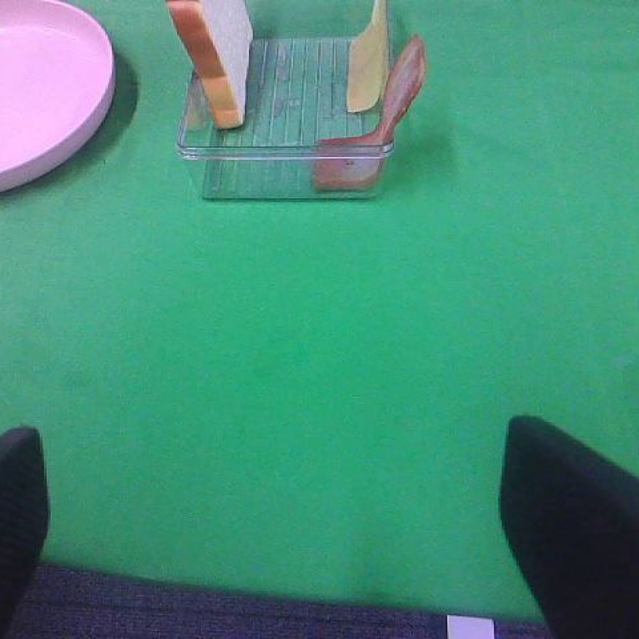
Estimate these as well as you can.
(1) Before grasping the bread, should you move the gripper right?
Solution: no
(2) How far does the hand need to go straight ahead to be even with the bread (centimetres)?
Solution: 34.9 centimetres
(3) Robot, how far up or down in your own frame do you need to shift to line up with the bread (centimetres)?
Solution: 8.0 centimetres up
